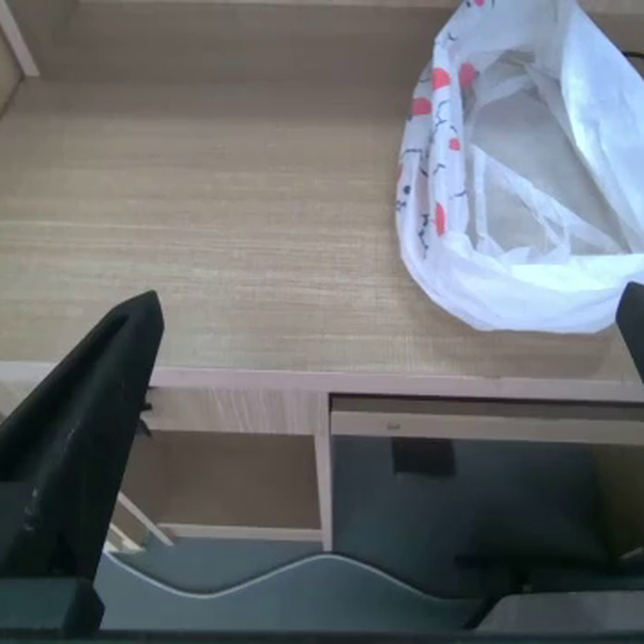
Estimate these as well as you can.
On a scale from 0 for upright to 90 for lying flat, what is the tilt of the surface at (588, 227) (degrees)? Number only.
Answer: 74
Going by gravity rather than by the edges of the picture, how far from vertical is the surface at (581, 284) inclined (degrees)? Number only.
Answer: 25
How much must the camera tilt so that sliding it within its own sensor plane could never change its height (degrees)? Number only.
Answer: 34
